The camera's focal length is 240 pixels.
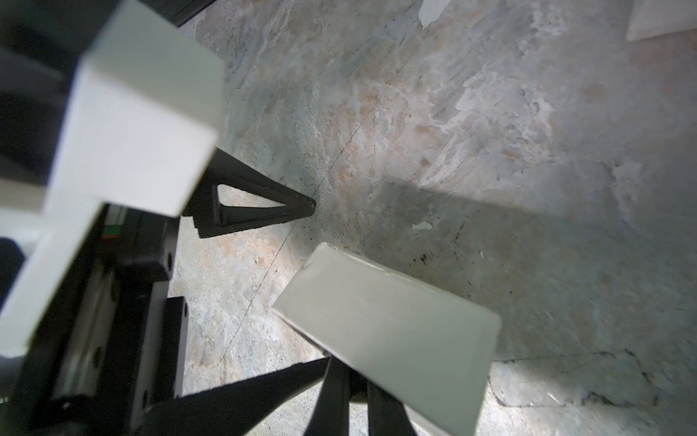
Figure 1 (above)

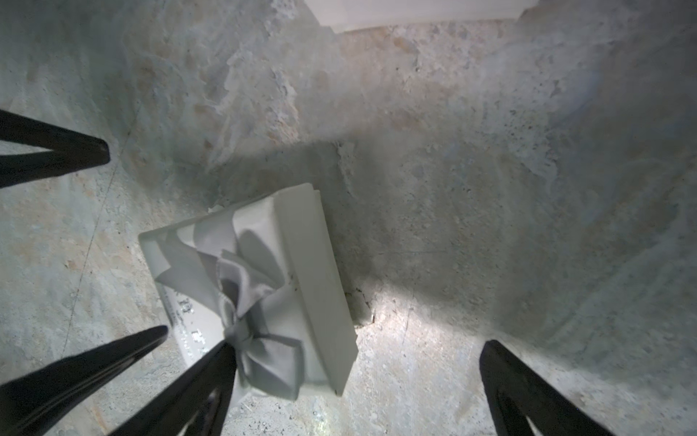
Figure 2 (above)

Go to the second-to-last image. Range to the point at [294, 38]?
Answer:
Approximately 19.5 cm
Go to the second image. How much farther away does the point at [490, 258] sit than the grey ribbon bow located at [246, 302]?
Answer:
Approximately 2.1 cm
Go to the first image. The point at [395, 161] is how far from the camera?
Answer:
Approximately 14.5 cm
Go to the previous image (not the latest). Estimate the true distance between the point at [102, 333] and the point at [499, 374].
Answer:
Approximately 15.7 cm
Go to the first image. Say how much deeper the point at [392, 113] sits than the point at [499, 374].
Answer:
Approximately 3.4 cm
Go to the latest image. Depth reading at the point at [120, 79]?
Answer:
Approximately 14.3 cm
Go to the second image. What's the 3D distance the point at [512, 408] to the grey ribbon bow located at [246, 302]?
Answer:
Approximately 9.6 cm
